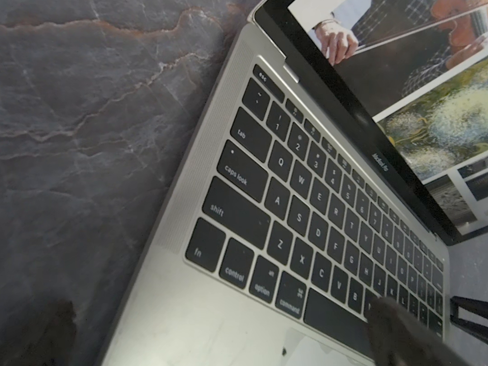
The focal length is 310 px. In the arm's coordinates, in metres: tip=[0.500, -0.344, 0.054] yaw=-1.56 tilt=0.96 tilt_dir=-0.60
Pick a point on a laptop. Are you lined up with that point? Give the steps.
Laptop: pixel (301, 224)
Where the gripper would land if lowered vertically: (169, 302)
Error right in the image ≈ 0.081 m
Error up in the image ≈ 0.028 m
Image right, in the arm's axes = (cos(yaw), sin(yaw)) = (cos(-1.56), sin(-1.56)) = (0.011, -1.000)
Image up, in the arm's axes = (-sin(yaw), cos(yaw)) = (1.000, 0.011)
Move = error right × image right + error up × image up = 0.081 × (0.011, -1.000) + 0.028 × (1.000, 0.011) = (0.029, -0.081) m
Goal = tip + move = (0.500, -0.344) + (0.029, -0.081) = (0.529, -0.425) m
Distance to move = √(0.029² + (-0.081)²) = 0.086 m
Lined up (within 0.02 m)? 0.086 ≥ 0.02, so no
